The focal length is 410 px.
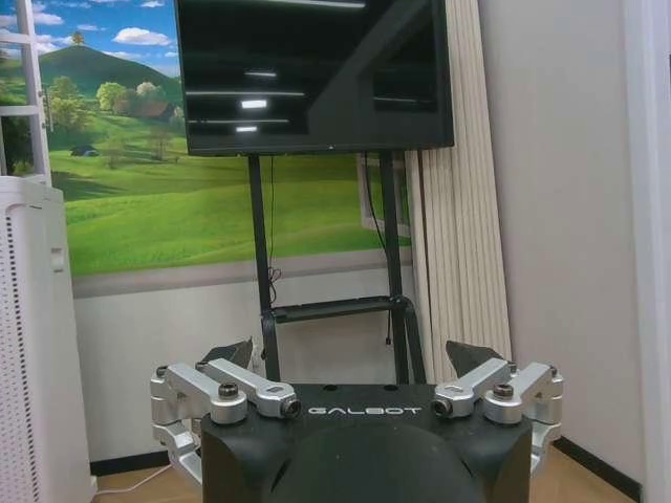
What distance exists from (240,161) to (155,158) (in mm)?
324

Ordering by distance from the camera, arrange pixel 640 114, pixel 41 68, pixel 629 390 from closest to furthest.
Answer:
pixel 640 114 < pixel 629 390 < pixel 41 68

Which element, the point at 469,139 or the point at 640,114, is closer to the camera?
the point at 640,114

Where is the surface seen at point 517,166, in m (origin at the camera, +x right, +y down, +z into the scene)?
(0.734, -0.342, 1.595)

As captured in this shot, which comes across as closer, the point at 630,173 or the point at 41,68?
the point at 630,173

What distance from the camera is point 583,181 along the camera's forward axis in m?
1.30

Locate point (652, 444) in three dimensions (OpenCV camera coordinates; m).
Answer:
(0.892, 0.529, 1.121)

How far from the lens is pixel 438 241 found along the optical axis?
164.8cm

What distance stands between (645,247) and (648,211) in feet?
0.32

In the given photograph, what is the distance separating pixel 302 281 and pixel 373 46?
36.53 inches

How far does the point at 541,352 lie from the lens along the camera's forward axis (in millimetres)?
1566

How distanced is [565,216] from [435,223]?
45.9 cm

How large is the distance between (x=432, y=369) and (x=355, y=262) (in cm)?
53.6

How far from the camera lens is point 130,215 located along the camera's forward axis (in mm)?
1566

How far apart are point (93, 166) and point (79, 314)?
1.854 feet

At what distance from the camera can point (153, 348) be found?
159.5 cm

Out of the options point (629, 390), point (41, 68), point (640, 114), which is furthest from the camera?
point (41, 68)

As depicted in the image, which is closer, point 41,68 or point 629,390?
point 629,390

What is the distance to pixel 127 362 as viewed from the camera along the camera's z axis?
1.58 meters

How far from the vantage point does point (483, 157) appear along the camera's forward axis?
5.467ft

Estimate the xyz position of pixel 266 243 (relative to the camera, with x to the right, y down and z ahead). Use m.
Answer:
(-0.234, -0.037, 1.531)

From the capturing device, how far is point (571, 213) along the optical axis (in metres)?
1.36

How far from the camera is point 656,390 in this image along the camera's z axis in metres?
1.09
